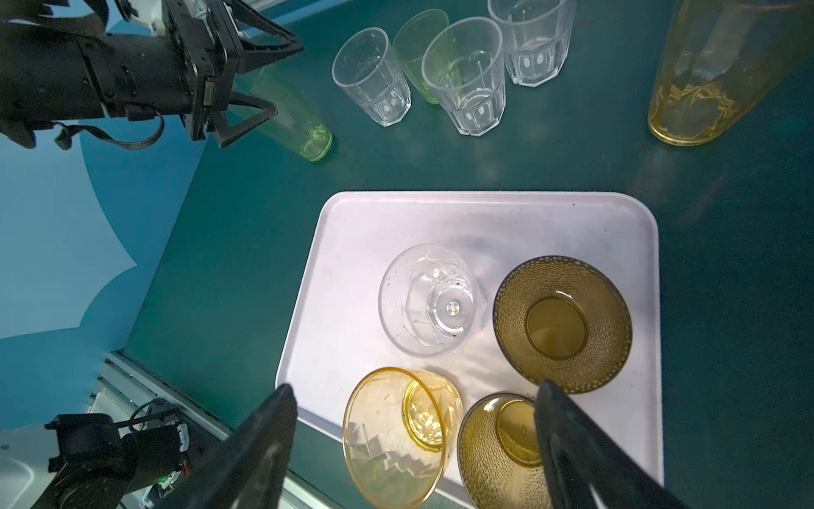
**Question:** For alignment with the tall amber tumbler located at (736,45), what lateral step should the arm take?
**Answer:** 0.199 m to the right

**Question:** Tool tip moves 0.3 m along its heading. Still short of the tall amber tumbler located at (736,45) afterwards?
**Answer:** no

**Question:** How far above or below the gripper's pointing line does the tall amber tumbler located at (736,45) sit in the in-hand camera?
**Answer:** 0.111 m up

